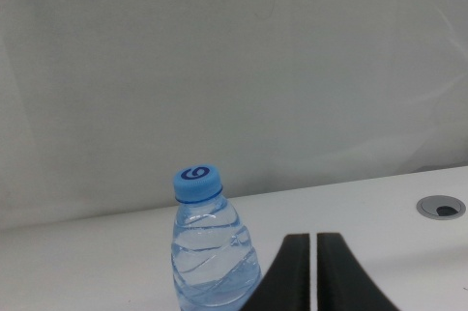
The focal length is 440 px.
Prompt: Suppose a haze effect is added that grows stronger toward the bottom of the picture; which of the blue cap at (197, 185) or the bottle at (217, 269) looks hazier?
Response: the bottle

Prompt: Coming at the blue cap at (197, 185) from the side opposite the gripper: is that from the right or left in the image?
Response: left

